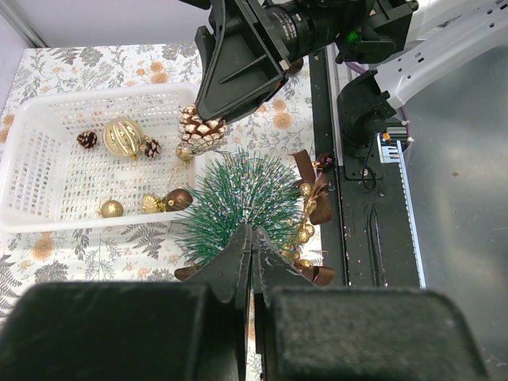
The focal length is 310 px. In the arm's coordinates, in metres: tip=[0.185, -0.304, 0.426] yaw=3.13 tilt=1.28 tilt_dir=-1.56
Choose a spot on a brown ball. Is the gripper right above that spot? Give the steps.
Brown ball: pixel (177, 200)
Spot straight below the gripper: (251, 233)
Offset right in the image ≈ -0.158 m
Offset up in the image ≈ 0.165 m
Image right, in the arm's axes = (cos(yaw), sin(yaw)) = (cos(3.13), sin(3.13)) = (-1.000, 0.012)
Image up, in the arm's axes = (-sin(yaw), cos(yaw)) = (-0.012, -1.000)
Move = offset right × image right + offset up × image up = -0.158 × (-1.000, 0.012) + 0.165 × (-0.012, -1.000) = (0.156, -0.167) m
Target = tip + move = (0.185, -0.304) + (0.156, -0.167) = (0.341, -0.471) m
Length of the move = √(0.156² + (-0.167)²) = 0.229 m
Lined up (within 0.02 m)? 0.229 ≥ 0.02, so no
